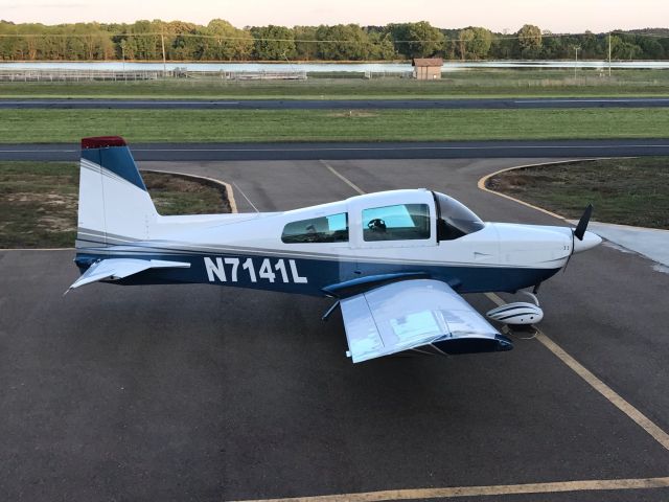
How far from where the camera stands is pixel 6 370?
9508 millimetres

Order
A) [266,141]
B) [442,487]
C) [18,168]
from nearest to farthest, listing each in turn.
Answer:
[442,487] → [18,168] → [266,141]

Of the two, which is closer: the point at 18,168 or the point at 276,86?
the point at 18,168

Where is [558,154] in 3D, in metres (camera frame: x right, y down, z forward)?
(10.76, -4.64, 32.25)

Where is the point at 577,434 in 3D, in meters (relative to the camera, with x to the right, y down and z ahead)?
(2.82, 2.13, 7.79)

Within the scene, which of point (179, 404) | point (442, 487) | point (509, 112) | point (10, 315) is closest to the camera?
point (442, 487)

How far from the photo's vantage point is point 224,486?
681cm

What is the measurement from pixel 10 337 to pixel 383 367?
5958 millimetres

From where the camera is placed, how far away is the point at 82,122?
41844 millimetres

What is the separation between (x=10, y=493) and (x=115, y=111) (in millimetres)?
45212

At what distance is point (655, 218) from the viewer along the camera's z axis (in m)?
19.0

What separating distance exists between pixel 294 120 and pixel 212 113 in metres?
7.06

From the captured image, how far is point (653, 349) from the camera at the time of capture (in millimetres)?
10164

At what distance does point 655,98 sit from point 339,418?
6306 centimetres

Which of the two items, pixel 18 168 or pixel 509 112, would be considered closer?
pixel 18 168

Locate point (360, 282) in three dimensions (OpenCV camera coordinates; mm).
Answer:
(402, 500, 10539)

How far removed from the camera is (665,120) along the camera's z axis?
147 feet

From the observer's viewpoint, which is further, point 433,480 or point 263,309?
point 263,309

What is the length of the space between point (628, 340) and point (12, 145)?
32.1 m

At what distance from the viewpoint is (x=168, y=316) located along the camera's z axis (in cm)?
1173

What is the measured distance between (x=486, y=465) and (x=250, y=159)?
83.2ft

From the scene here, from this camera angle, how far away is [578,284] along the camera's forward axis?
1326 cm

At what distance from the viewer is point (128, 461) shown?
7.26m
